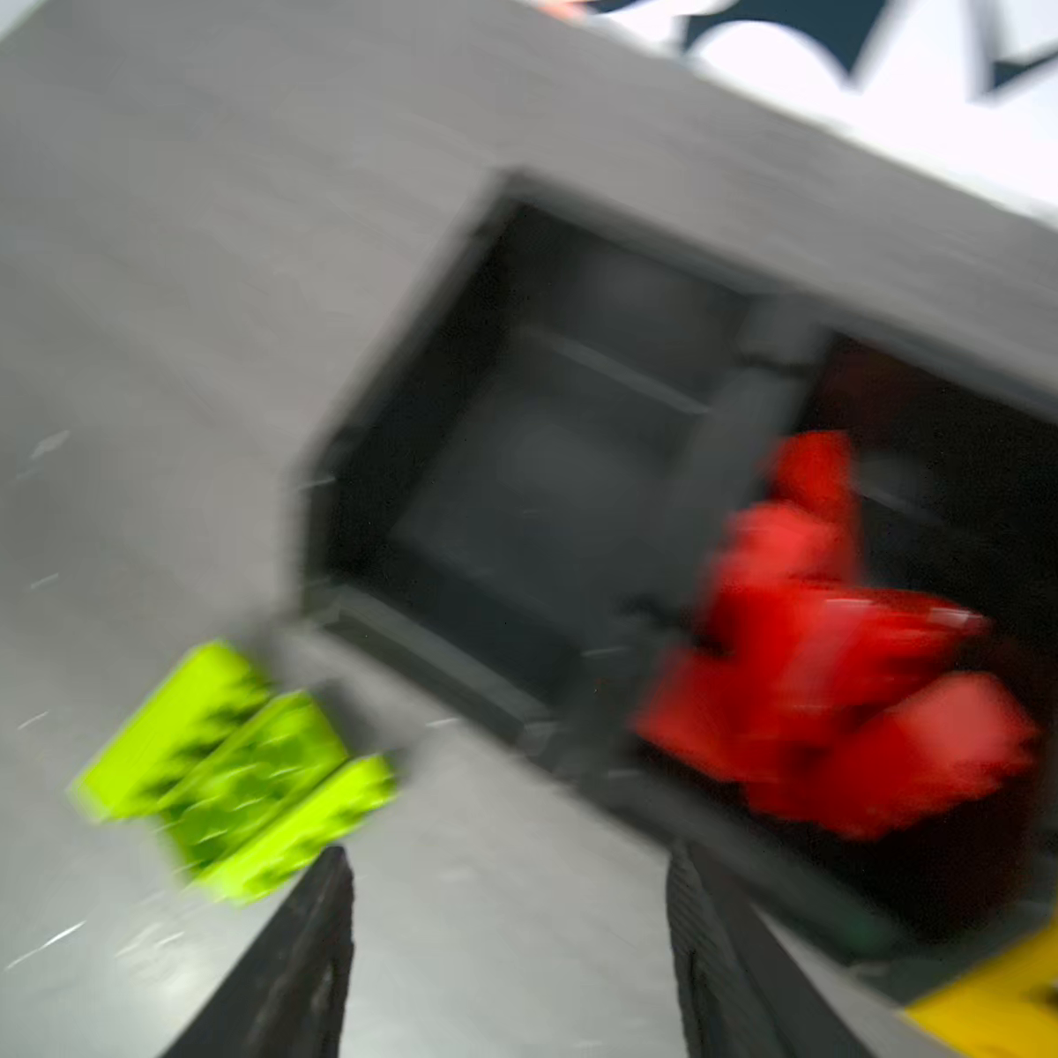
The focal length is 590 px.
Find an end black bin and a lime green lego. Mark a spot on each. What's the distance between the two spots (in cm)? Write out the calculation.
End black bin: at (543, 460), depth: about 27.4 cm
Lime green lego: at (231, 762), depth: about 22.5 cm
Difference across the image: about 16.4 cm
Depth difference = 27.4 - 22.5 = 4.9 cm
Total distance = sqrt(difference across the image^2 + depth difference^2) = sqrt(16.4^2 + 4.9^2) = 17.1 cm
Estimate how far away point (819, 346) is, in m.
0.20
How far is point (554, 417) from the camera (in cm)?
28.1
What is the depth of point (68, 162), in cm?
36.4
